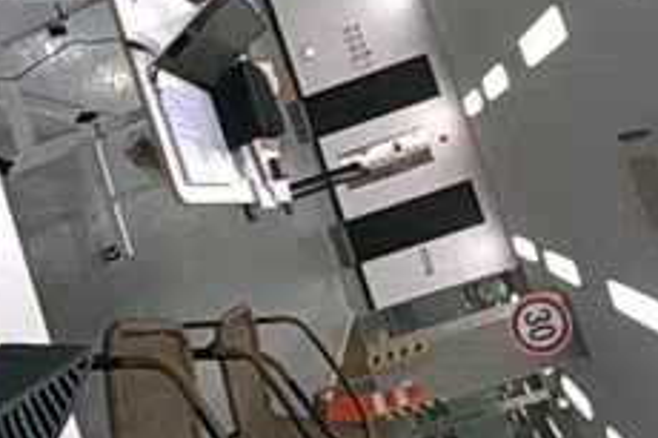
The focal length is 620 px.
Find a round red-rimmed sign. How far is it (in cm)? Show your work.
Position in the image: (542, 322)
Opposite edges: (510, 324), (570, 324)
Span in pixels = 570 - 510 = 60 px
Real span ≈ 46.3 cm
Distance = focal length * real span / span in pixels = 620 * 46.3 / 60 = 478.4 cm
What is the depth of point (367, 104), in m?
9.671
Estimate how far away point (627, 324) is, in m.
5.759
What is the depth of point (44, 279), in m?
1.919
